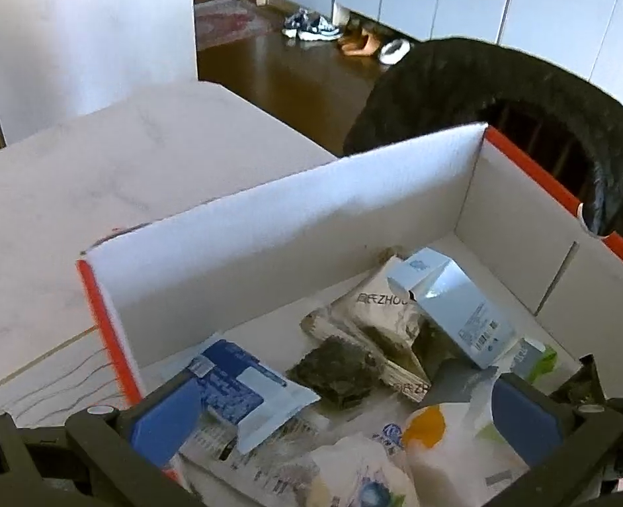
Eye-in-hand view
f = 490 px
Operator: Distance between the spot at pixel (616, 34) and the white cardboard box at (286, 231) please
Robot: 169.4 centimeters.
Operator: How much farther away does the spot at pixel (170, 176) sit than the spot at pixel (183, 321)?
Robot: 14.8 centimeters.
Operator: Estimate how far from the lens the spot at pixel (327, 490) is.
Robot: 20.7 centimeters.
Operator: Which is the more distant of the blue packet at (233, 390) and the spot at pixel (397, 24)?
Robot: The spot at pixel (397, 24).
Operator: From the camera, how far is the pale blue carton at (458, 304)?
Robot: 26.4 centimeters.
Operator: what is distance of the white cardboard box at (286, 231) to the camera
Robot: 30.1 centimeters.
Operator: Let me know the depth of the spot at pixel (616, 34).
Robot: 137.5 centimeters.
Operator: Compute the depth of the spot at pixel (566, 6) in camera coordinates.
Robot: 147.2 centimeters.
